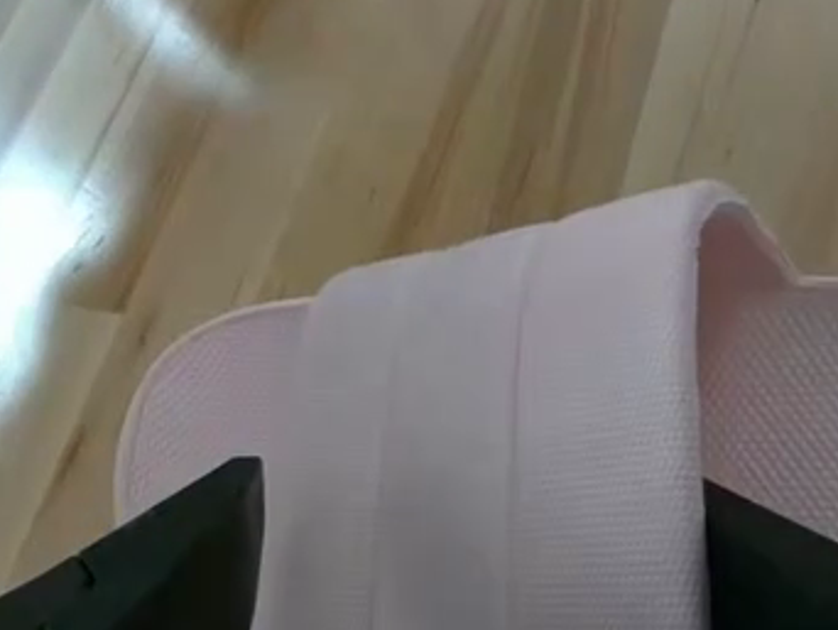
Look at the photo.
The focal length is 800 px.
- In the wrist camera image, what side-to-side and up-down translation aligns the tool tip with the pink slide at (488,405), in centimeters?
- 0.3 centimeters to the right; 1.4 centimeters up
